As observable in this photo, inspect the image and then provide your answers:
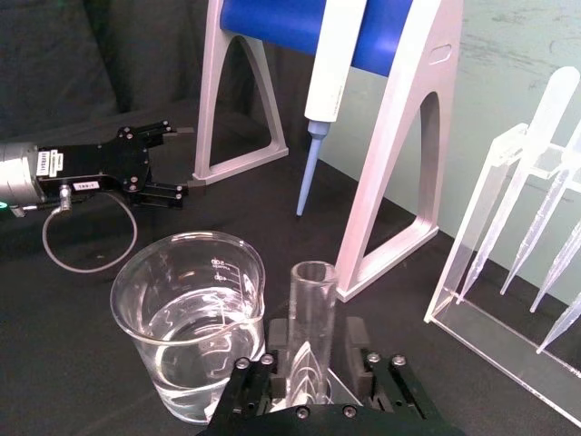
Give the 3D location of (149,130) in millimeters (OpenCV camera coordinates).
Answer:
(-155, -98, 393)

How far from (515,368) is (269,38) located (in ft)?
1.28

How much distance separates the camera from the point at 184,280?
0.28 metres

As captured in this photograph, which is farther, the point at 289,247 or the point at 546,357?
the point at 289,247

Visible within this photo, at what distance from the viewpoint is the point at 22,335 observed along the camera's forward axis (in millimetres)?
334

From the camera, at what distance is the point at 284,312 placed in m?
0.37

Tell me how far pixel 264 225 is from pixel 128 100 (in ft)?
1.67

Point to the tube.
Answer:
(310, 309)

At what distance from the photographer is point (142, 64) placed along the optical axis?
29.20 inches

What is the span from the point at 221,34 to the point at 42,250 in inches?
13.41

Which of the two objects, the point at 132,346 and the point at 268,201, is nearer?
the point at 132,346

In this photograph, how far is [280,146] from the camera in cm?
61.3

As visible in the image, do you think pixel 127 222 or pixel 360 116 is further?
pixel 360 116

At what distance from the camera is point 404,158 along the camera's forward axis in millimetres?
845

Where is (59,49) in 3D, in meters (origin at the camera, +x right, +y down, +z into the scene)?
(-0.413, -0.304, 0.635)

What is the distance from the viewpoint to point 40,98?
666mm

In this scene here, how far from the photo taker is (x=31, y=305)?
1.186 feet

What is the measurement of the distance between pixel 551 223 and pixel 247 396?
0.71 m
